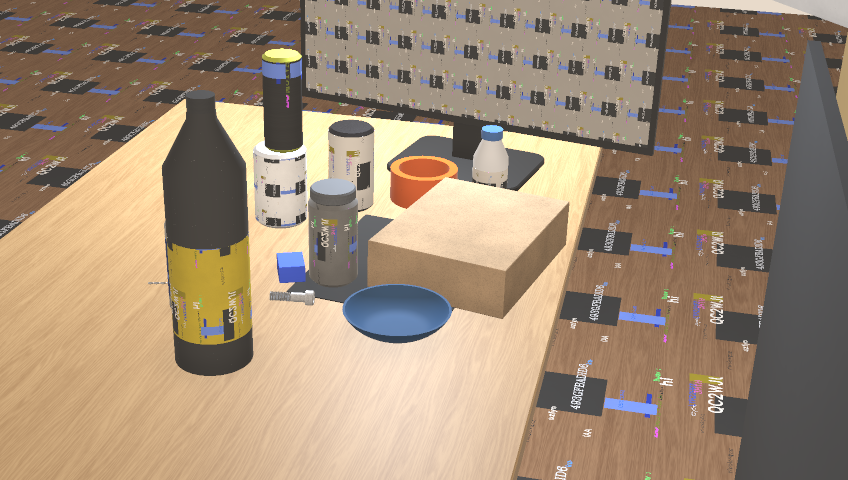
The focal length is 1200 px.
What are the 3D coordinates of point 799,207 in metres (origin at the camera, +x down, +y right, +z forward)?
(-0.047, 0.545, 1.743)

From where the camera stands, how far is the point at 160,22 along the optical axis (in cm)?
520.9

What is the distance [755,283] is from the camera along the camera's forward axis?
10.112ft

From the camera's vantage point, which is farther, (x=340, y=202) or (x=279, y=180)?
(x=279, y=180)

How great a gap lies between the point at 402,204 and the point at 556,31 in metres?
0.341

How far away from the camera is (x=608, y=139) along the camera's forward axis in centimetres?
180.0

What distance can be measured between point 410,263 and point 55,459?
498 millimetres

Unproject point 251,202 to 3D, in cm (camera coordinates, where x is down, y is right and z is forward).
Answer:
(-5.5, -25.4, 176.7)

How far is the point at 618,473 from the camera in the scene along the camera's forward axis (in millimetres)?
2325

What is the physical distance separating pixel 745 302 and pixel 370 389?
1880mm

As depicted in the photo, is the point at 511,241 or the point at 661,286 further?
the point at 661,286

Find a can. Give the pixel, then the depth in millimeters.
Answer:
(280, 187), 1656 millimeters

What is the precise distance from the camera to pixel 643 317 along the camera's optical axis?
290.0cm

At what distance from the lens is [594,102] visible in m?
1.787

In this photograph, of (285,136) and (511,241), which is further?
(285,136)

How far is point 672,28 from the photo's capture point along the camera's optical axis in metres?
5.351

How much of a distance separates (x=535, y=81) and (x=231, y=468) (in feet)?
2.837

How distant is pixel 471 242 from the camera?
1.504m
